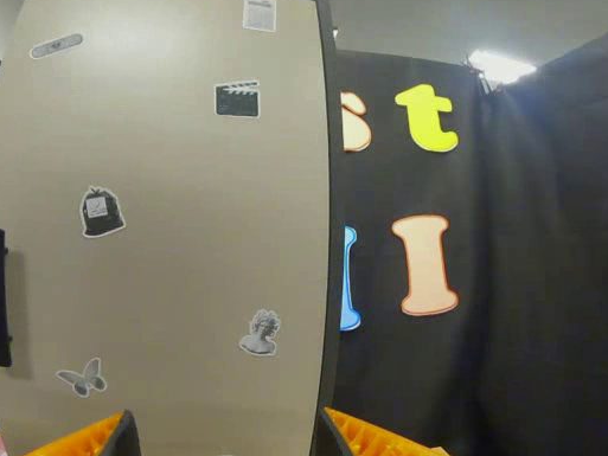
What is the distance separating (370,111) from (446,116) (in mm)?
293

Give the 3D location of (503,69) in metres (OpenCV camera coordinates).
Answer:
(0.846, -0.722, 1.278)

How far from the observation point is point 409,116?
1225 mm

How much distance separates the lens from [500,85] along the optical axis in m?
1.226

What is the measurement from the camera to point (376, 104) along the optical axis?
4.025 ft

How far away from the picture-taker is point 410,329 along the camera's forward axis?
0.971m

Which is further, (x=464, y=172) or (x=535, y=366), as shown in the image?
(x=464, y=172)

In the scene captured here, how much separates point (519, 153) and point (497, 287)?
48.4 centimetres

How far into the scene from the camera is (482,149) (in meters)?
1.210

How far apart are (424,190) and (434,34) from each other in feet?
2.849

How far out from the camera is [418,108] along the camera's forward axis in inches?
49.13

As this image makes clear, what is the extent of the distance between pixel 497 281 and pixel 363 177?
536mm

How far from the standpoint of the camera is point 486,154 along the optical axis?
3.955 feet

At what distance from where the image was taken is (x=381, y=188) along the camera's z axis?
1093 millimetres

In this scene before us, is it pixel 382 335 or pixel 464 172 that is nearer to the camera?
pixel 382 335

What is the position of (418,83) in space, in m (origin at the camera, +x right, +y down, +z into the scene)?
(0.455, -0.609, 1.302)

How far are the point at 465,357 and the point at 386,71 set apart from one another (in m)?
1.122

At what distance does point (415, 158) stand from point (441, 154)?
10.5 centimetres

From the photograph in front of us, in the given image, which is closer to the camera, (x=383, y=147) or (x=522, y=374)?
(x=522, y=374)

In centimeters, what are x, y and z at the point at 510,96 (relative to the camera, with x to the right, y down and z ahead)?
(77.6, -53.7, 117.1)

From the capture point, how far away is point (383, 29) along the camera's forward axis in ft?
4.573
